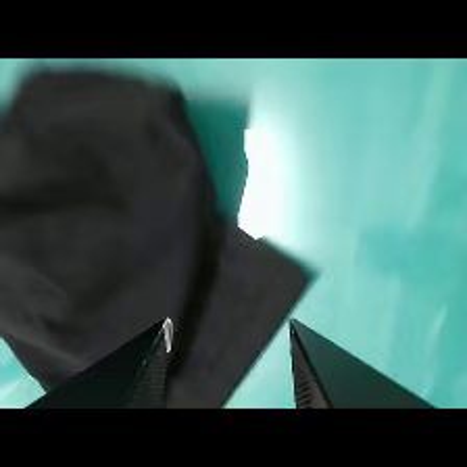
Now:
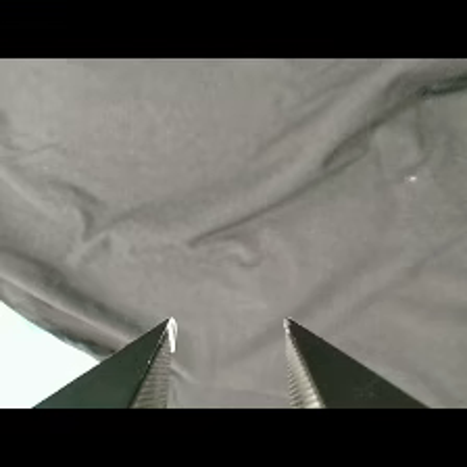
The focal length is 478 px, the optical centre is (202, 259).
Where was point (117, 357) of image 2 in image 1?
on the gripper
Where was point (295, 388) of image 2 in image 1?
on the gripper
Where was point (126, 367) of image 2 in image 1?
on the gripper
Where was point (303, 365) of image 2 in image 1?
on the gripper
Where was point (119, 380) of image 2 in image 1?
on the gripper
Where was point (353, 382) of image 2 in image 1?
on the gripper
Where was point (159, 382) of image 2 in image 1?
on the gripper
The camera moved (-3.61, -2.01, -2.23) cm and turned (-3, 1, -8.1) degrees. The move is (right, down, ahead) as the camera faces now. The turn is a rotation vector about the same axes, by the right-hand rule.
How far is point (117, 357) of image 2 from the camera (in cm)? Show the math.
Match in image 1: it moves with the camera, so can't triangulate
Depth ~ 13.2 cm
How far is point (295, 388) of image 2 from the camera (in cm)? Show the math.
Match in image 1: it moves with the camera, so can't triangulate
Depth ~ 14.8 cm
